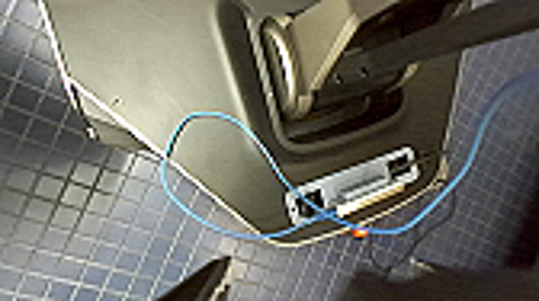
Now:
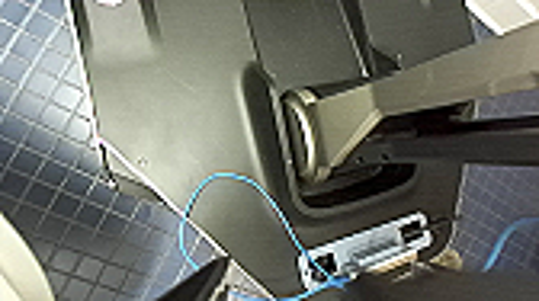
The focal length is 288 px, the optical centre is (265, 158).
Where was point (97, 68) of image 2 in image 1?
[58, 3]
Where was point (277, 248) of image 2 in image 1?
[263, 186]
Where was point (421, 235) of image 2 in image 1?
[408, 170]
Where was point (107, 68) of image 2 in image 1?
[69, 3]
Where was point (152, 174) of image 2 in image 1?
[129, 115]
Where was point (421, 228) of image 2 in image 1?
[408, 163]
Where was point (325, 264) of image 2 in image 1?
[313, 200]
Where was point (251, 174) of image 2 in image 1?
[231, 111]
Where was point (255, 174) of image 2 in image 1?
[235, 110]
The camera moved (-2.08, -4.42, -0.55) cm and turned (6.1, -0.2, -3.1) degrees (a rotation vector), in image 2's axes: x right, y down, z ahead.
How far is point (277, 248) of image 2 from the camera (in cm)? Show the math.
In image 1: (263, 186)
Lens distortion: small
Without the rotation = (263, 186) rotated by (-6.1, 0.2, 3.1) degrees = (262, 217)
Disparity in y = 217 - 248 = -31 px
Pixels from centre = 217 - 158 = 59 px
Depth = (focal length · move down - pixels from centre · move ahead) / disparity = (288 · (-4.42) - 59 · (-0.55)) / (-31) = (-1272.96 - (-32.45)) / (-31) = -1240.51 / (-31) = 40.0 cm
